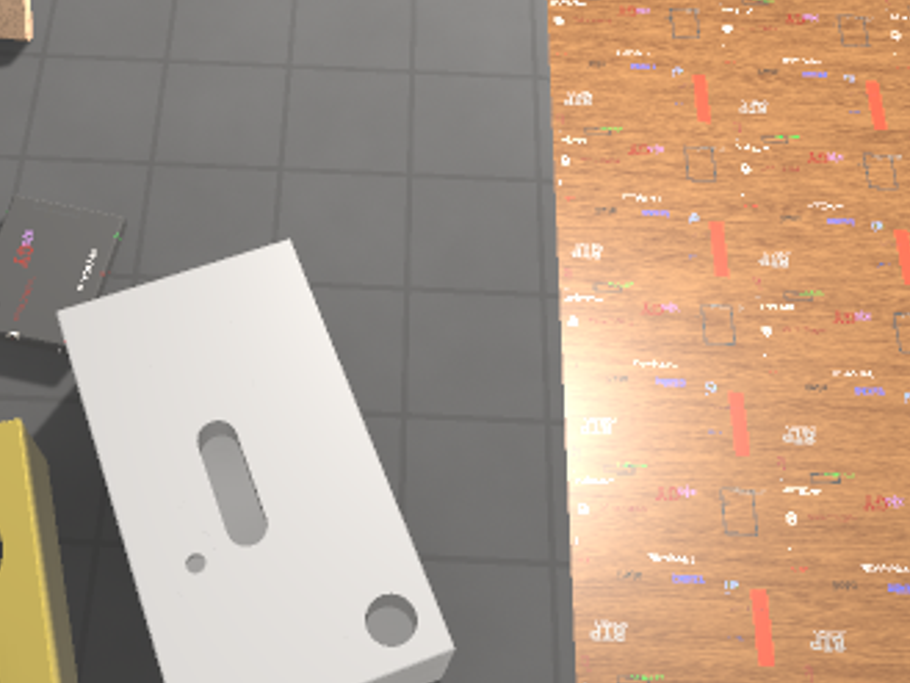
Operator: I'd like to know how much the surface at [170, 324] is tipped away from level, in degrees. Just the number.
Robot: 0
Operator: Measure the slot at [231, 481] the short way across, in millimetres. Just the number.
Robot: 12
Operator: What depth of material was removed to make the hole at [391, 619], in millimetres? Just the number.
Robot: 17
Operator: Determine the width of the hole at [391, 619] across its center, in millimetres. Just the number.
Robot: 15
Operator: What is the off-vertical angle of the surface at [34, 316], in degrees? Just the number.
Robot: 90
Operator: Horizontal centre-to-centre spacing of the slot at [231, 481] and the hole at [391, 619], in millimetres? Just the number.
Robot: 63
